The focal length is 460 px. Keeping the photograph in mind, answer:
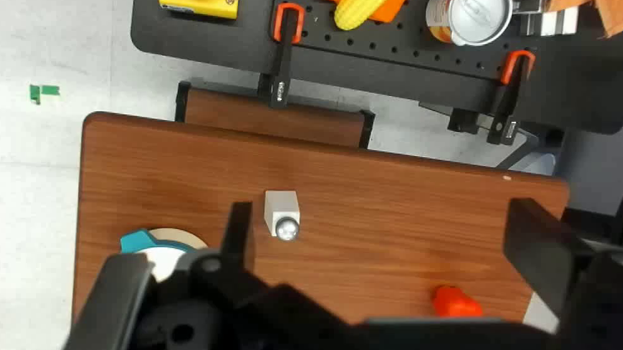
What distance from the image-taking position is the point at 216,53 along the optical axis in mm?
490

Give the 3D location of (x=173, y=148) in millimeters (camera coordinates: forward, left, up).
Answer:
(509, 153, 29)

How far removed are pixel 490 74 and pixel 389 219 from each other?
20.5cm

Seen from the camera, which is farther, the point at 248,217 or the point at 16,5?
the point at 16,5

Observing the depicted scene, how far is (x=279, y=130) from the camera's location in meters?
1.18

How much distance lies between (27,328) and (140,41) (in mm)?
1261

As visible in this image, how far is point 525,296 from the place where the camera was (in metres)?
0.64

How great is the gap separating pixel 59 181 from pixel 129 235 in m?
0.90

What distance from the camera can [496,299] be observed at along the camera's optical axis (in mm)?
639

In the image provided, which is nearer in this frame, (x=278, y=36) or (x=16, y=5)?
(x=278, y=36)

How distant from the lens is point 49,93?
3.771 ft

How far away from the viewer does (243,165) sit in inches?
20.75

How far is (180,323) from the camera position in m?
0.11

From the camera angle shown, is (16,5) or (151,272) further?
(16,5)

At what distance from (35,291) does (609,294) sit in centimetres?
153.4

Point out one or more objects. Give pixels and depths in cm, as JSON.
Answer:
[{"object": "bowl", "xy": [163, 246], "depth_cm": 49.0}, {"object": "bottle", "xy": [279, 212], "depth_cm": 49.6}, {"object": "can", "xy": [473, 9], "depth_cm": 44.7}, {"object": "black bench", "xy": [387, 62], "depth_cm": 51.8}]

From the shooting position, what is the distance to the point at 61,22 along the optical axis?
3.609ft

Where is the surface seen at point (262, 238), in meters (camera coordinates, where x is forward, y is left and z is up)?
(0.560, 0.059, -0.076)
